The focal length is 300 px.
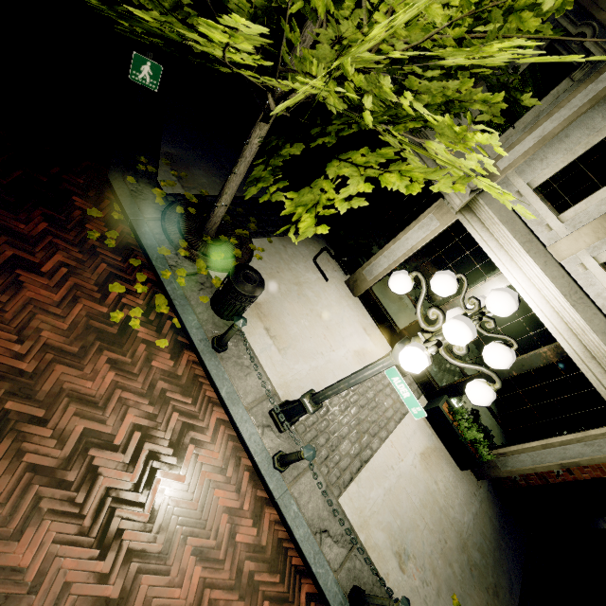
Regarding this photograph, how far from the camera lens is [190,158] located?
23.0 ft

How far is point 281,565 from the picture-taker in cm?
392

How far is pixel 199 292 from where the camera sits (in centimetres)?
522

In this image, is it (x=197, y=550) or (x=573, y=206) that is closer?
(x=197, y=550)

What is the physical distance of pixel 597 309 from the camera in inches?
191

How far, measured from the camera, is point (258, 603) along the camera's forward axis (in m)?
3.58

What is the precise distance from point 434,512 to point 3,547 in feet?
20.2

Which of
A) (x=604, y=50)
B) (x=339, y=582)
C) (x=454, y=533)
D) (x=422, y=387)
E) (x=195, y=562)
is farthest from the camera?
(x=422, y=387)

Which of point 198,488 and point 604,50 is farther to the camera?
point 604,50

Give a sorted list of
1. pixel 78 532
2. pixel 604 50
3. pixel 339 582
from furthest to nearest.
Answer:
pixel 604 50 > pixel 339 582 > pixel 78 532

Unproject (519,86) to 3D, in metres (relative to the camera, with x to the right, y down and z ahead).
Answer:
(3.78, -3.78, 5.29)

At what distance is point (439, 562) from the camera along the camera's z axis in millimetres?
5133

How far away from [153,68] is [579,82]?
6.65 metres

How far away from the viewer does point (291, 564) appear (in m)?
3.99

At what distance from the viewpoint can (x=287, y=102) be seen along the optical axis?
7.79 feet

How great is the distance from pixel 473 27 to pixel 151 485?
526 centimetres

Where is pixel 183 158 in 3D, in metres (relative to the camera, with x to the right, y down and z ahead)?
(-2.71, -3.27, 6.86)

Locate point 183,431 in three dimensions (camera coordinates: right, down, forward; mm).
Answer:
(-1615, 1730, 4086)

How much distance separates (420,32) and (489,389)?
115 inches

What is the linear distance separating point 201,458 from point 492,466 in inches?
243

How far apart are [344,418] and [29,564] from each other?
14.1ft

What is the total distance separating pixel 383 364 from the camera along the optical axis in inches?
132

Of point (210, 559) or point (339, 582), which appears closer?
point (210, 559)
